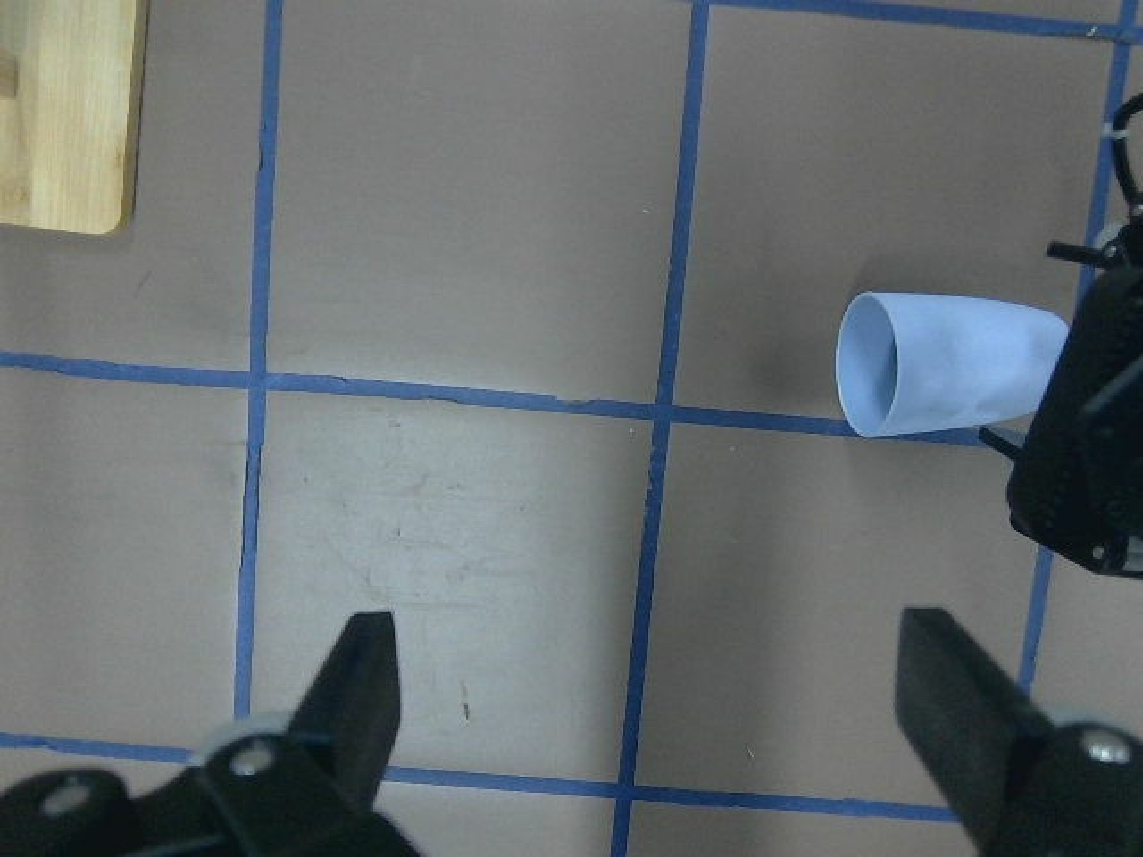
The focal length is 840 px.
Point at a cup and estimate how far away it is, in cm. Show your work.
Position in the image: (926, 361)
Opposite edges: (951, 297), (951, 427)
Size in the image = 427 − 297 = 130 px
Physical size ≈ 6.9 cm
Depth = focal length × physical size ÷ size in the image = 840 × 6.9 ÷ 130 = 44.6 cm
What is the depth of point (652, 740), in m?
0.520
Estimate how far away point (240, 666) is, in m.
0.511
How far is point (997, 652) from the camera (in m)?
0.515
